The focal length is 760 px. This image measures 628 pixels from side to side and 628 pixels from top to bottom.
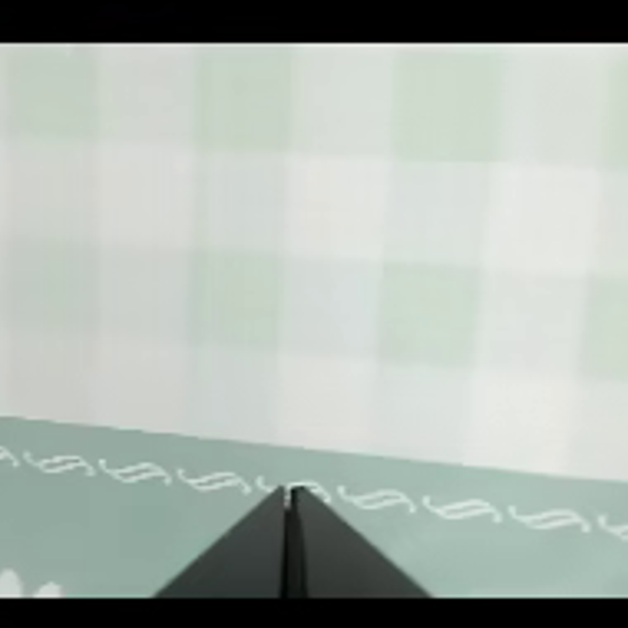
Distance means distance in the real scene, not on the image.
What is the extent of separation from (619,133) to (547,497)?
0.148 meters

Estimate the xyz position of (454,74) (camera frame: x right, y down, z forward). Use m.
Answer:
(0.054, -0.093, 0.304)

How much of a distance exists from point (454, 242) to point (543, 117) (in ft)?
0.189

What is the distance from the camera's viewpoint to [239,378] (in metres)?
0.330

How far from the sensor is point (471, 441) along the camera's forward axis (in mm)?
322

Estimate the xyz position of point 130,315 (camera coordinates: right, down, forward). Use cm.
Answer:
(-8.1, 0.1, 33.2)

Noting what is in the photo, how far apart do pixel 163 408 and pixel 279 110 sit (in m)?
0.137

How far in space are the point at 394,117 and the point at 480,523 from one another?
0.574 ft

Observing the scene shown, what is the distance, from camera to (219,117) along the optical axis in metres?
0.318

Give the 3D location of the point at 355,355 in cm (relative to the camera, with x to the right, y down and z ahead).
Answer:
(1.8, 1.8, 32.3)

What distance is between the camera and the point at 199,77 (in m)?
0.316

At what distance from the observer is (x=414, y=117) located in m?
0.309

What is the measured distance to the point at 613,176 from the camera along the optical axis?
0.303 m

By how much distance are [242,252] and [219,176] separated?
3.3 cm

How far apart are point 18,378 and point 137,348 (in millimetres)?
58

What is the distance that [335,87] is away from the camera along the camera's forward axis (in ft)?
1.019

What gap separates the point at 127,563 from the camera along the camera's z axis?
0.347m

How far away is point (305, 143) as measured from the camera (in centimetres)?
31.5
